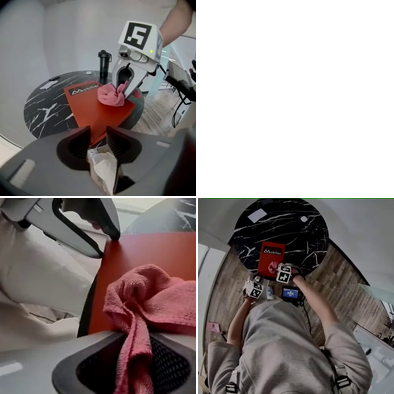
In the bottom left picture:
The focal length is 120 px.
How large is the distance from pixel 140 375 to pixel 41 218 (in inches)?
6.75

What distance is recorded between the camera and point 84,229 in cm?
128.0

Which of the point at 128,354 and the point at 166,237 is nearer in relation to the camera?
the point at 128,354

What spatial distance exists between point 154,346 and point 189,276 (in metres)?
0.087

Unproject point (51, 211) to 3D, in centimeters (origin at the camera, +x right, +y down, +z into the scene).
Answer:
(-5.6, -8.7, 11.9)

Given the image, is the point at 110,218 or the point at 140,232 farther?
the point at 140,232

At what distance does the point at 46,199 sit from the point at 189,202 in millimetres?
295

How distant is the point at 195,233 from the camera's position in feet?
0.400

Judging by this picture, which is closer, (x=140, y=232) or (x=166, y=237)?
(x=166, y=237)

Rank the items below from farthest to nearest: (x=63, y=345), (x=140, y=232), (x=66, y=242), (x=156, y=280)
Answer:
(x=140, y=232) → (x=66, y=242) → (x=156, y=280) → (x=63, y=345)

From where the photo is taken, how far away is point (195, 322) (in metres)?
0.082

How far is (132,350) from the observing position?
8.4 cm

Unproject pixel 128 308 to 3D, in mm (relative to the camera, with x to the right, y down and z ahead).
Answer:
(26, 11, 111)

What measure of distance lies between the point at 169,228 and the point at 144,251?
100 mm

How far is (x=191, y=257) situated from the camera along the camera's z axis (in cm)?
11.6

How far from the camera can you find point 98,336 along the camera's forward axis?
0.096 m

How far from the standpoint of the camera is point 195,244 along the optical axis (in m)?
0.118

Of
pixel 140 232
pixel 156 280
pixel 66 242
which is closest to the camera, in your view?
pixel 156 280

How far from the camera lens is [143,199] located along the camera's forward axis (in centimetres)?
86.7

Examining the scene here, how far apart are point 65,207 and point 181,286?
196 millimetres

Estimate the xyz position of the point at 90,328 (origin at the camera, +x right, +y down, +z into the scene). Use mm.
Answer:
(-9, 35, 141)

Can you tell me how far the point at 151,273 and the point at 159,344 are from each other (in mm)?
63

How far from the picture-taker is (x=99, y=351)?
75 mm
